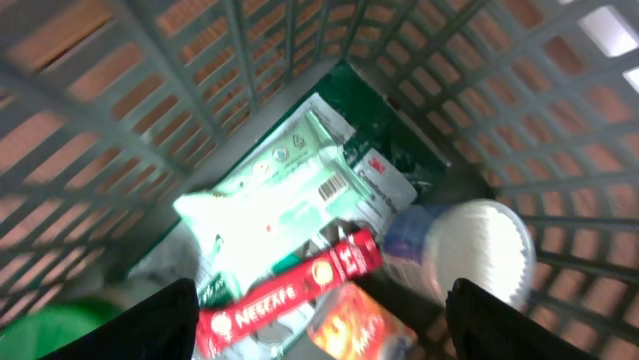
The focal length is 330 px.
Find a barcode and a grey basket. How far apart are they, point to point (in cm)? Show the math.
Barcode: at (331, 188), depth ≈ 26.1 cm
Grey basket: at (150, 83), depth ≈ 13.0 cm
Gap in the image plane ≈ 9.0 cm
Depth gap = 26.1 - 13.0 = 13.1 cm
Distance = √(gap in the image plane² + depth gap²) = √(9.0² + 13.1²) = 15.9 cm
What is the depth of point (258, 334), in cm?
25.0
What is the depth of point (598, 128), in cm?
18.7
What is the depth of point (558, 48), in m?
0.171
